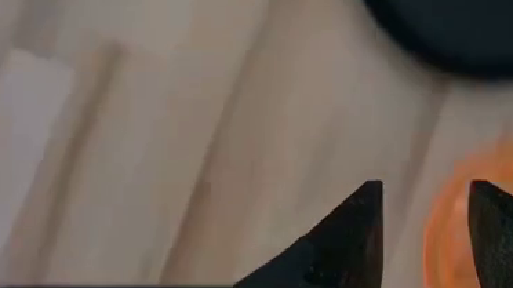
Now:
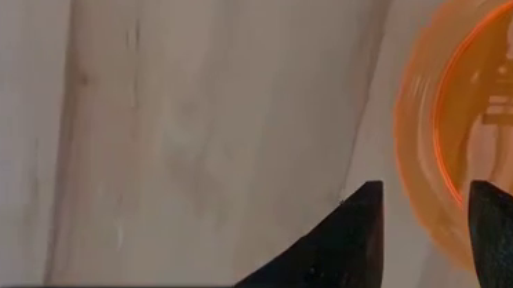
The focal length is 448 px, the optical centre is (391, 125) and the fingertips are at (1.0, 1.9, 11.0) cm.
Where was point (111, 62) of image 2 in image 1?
[233, 182]
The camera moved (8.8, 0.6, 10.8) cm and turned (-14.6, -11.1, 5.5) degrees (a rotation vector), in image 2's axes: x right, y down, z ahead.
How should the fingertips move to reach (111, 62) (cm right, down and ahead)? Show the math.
Match in image 1: (233, 182)
Lens distortion: small
Without the rotation = (233, 182) rotated by (14.6, 11.1, -5.5) degrees = (326, 77)
Parallax in x = 326 − 111 = 215 px
Pixels from centre = 326 − 391 = -65 px
Depth = (focal length × move right − pixels from centre × move ahead) ÷ parallax = (448 × 8.8 − (-65) × 10.8) ÷ 215 = (3942.4 − (-702)) ÷ 215 = 4644.4 ÷ 215 = 21.6 cm
Right of the camera ≈ -13.7 cm
Down from the camera ≈ -3.1 cm
From the fingertips = (right, down, depth) − fingertips = (-13.7, -3.1, 21.6) − (1.0, 1.9, 11.0) = (-14.7, -5.0, 10.6) cm
If I closed now, would that point be between the fingertips? no
